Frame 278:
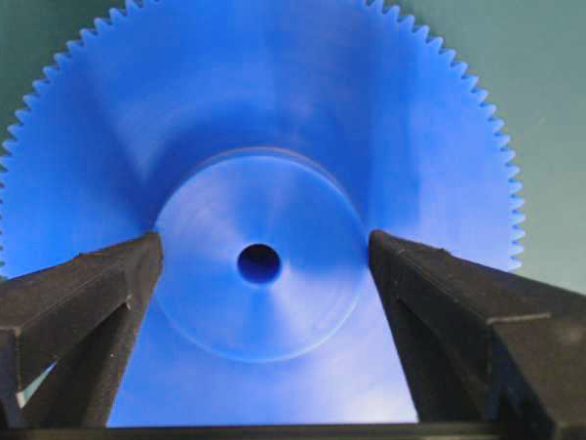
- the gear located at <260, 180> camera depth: 16.4cm
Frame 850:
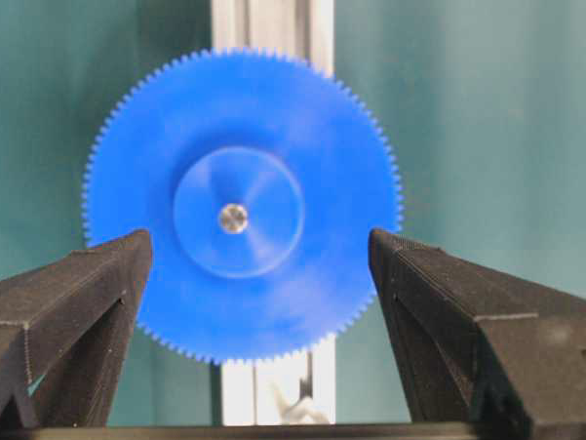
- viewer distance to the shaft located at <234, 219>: 26.2cm
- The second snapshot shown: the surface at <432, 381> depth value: 12.7cm
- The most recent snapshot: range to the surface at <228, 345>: 29.6cm
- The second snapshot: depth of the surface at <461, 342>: 9.8cm
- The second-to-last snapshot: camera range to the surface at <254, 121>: 16.9cm
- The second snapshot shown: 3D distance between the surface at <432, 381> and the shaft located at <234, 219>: 14.9cm
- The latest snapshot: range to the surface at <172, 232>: 28.8cm
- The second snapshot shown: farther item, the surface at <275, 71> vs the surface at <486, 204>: the surface at <486, 204>
